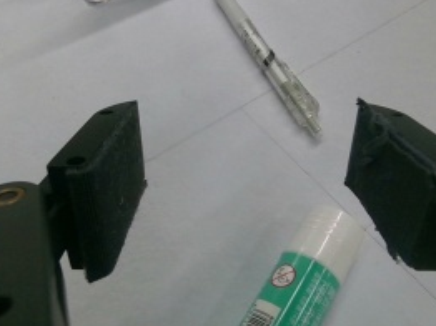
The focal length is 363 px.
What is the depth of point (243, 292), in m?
0.152
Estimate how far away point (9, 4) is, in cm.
24.8
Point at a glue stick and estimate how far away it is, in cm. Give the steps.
Position in the image: (292, 295)
Opposite edges: (268, 279), (325, 313)
Apparent span = √((325 - 268)² + (313 - 279)²) = 66 px
Physical span ≈ 2.3 cm
Depth = focal length · physical span / apparent span = 363 · 2.3 / 66 = 12.7 cm
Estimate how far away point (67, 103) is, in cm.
20.2
